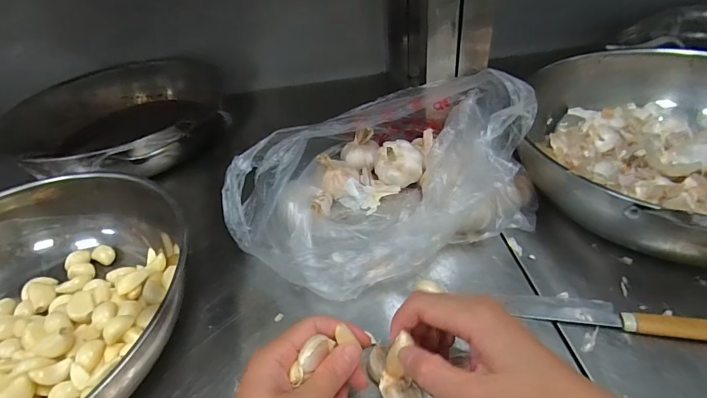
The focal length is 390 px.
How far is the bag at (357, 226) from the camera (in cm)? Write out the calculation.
Opposite edges: (224, 220), (535, 117)
Real span ≈ 36.7 cm
Span in pixels = √((535 - 224)² + (220 - 117)²) = 328 px
Distance = focal length × real span / span in pixels = 390 × 36.7 / 328 = 43.6 cm
